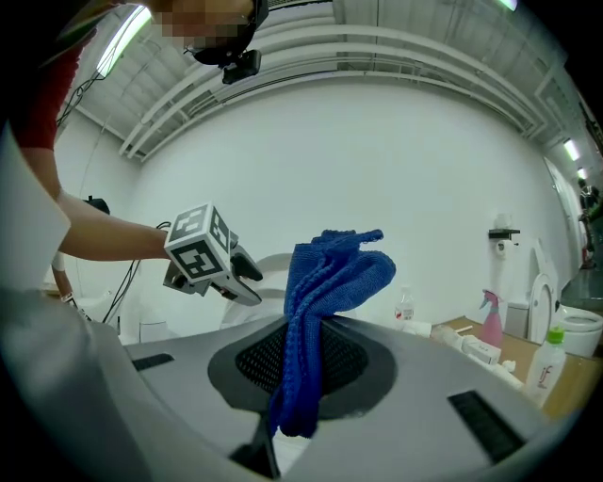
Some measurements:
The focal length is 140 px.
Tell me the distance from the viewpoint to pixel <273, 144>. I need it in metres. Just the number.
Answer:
0.856
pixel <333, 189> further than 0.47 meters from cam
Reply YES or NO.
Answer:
YES
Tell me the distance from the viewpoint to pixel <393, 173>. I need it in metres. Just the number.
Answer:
0.655
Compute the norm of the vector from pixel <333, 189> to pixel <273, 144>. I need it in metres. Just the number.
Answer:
0.563
